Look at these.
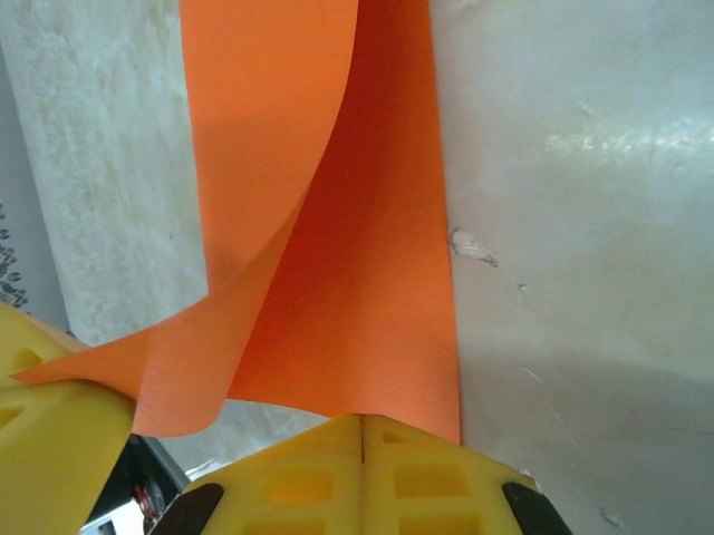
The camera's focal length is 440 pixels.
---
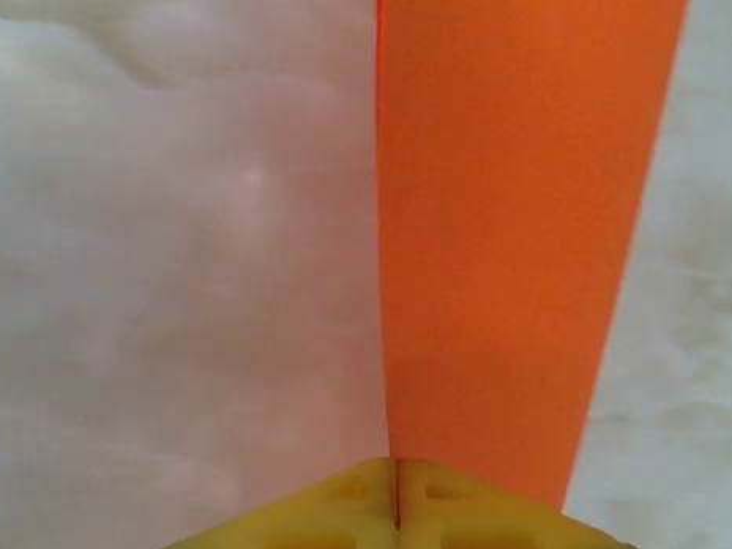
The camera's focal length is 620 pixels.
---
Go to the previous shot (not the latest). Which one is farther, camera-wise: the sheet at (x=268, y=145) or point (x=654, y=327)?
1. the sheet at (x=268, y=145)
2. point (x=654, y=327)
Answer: 1
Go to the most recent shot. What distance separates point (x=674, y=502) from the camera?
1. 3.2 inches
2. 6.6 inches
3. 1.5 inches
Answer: 2
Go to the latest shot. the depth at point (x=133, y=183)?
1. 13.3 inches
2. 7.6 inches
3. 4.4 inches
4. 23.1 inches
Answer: 3
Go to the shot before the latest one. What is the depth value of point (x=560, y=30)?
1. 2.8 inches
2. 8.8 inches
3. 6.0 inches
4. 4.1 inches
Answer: 1
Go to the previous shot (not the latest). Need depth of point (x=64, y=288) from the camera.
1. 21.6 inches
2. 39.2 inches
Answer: 1
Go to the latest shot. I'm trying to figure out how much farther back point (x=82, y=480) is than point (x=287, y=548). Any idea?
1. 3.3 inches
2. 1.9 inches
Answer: 2
